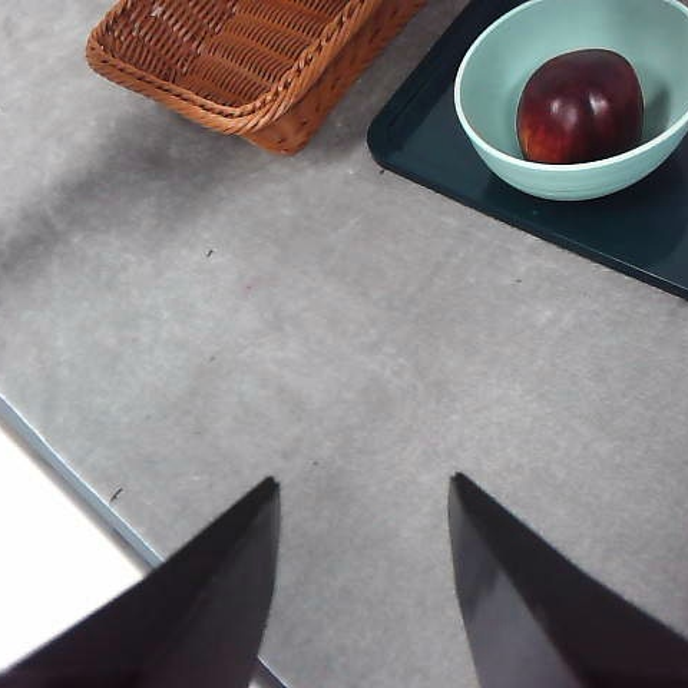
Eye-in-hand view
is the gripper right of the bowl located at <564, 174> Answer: no
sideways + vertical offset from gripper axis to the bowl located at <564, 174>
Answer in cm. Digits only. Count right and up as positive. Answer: [9.2, 3.7]
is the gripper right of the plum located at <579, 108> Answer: no
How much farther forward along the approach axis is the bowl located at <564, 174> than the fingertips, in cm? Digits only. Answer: 20.0
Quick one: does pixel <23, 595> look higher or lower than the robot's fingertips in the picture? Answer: lower
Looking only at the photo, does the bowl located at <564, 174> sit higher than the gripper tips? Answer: yes
